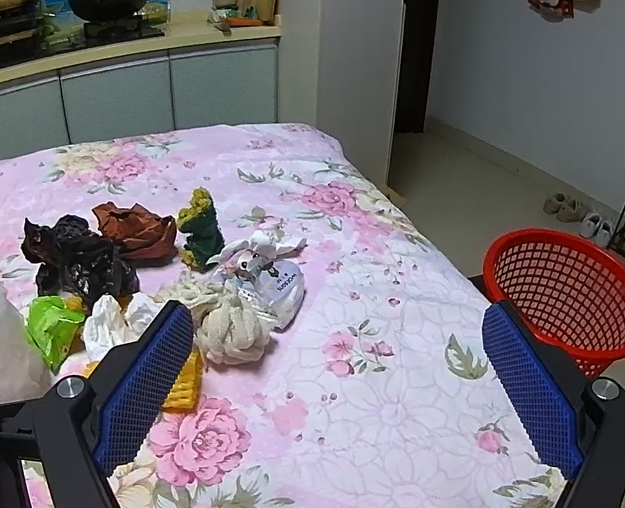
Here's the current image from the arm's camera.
Operator: Estimate how far from the lens the spot at pixel (129, 58) is.
A) 1.92 m
B) 0.56 m
C) 1.03 m
D) 3.58 m
Robot: C
Operator: From the spot at pixel (242, 470), how far is the spot at pixel (407, 479)?
A) 0.09 m
B) 0.05 m
Robot: A
Operator: Along the viewing direction, how far away is the spot at pixel (407, 479)?
A) 0.31 m
B) 0.20 m
C) 0.47 m
Robot: B
Operator: What's the depth to the spot at pixel (242, 470)?
A) 0.29 m
B) 0.21 m
C) 0.41 m
D) 0.58 m
Robot: B
Operator: What's the depth of the spot at pixel (399, 156) in this frame?
A) 3.44 m
B) 2.23 m
C) 8.21 m
D) 5.32 m
Robot: B
